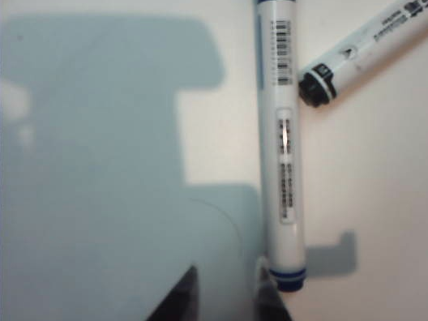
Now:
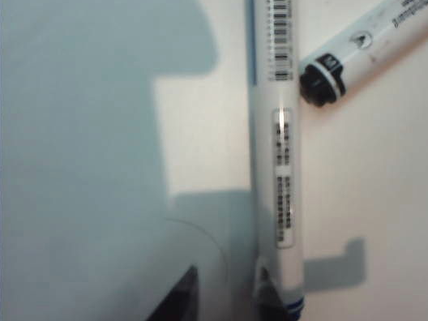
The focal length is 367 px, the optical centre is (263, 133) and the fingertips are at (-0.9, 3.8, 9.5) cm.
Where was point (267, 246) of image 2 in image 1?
[273, 223]
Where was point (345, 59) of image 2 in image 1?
[335, 68]
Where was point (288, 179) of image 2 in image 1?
[289, 166]
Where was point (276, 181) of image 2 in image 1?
[280, 167]
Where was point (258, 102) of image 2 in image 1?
[264, 102]
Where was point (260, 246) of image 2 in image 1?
[268, 223]
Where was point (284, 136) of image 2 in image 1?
[285, 130]
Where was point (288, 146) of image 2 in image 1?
[289, 138]
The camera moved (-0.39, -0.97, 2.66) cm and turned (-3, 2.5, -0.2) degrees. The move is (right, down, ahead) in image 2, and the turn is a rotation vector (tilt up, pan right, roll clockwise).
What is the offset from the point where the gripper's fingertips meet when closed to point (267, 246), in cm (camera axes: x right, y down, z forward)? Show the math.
Match in image 1: (273, 223)
Lens distortion: small
Corrected for the turn = (273, 223) rotated by (3, -2.5, 0.2) degrees = (257, 203)
Parallax in y = 203 − 246 = -43 px
Pixels from centre = 203 − 133 = 70 px
Depth = (focal length × move down − pixels from centre × move ahead) / parallax = (367 × (-0.97) − 70 × 2.66) / (-43) = (-355.99 − 186.2) / (-43) = -542.19 / (-43) = 12.6 cm
Right of the camera = (x − centre x) × depth / focal length = (267 − 263) × 12.6 / 367 = 0.1 cm
Down from the camera = (y − centre y) × depth / focal length = (246 − 133) × 12.6 / 367 = 3.9 cm
From the fingertips = (right, down, depth) − fingertips = (0.1, 3.9, 12.6) − (-0.9, 3.8, 9.5) = (1.0, 0.1, 3.1) cm
Would the fingertips close on that exact spot? no
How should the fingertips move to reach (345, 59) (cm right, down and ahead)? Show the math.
Match in image 1: (335, 68)
Lens distortion: small
Corrected for the turn = (335, 68) rotated by (3, -2.5, 0.2) degrees = (319, 49)
Parallax in x = 319 − 345 = -26 px
Pixels from centre = 319 − 263 = 56 px
Depth = (focal length × move right − pixels from centre × move ahead) / parallax = (367 × (-0.39) − 56 × 2.66) / (-26) = (-143.13 − 148.96) / (-26) = -292.09 / (-26) = 11.2 cm
Right of the camera = (x − centre x) × depth / focal length = (345 − 263) × 11.2 / 367 = 2.5 cm
Down from the camera = (y − centre y) × depth / focal length = (59 − 133) × 11.2 / 367 = -2.3 cm
From the fingertips = (right, down, depth) − fingertips = (2.5, -2.3, 11.2) − (-0.9, 3.8, 9.5) = (3.4, -6.1, 1.7) cm
Would the fingertips close on that exact spot? no
